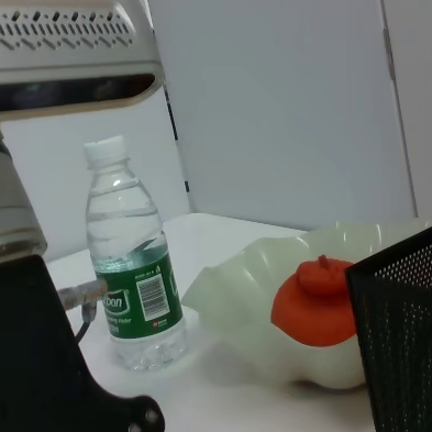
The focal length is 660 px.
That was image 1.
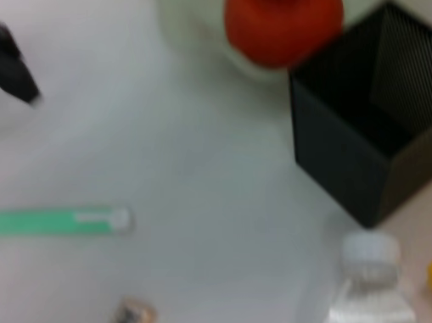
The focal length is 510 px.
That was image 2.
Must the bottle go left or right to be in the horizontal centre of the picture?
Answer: left
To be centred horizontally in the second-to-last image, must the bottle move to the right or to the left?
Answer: right
